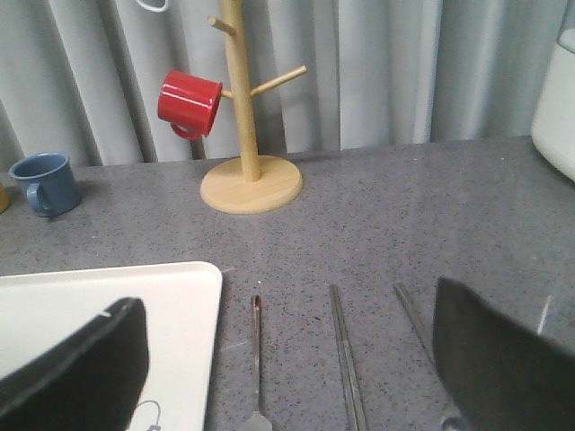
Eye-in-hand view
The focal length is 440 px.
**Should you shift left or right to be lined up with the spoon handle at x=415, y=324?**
That's right.

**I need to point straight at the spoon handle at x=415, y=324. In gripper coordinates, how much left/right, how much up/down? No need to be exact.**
It's 5 inches right and 7 inches down.

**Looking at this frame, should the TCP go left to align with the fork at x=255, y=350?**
yes

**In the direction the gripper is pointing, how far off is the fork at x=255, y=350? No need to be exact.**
9 inches forward.

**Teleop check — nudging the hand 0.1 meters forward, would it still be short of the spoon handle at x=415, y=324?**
yes

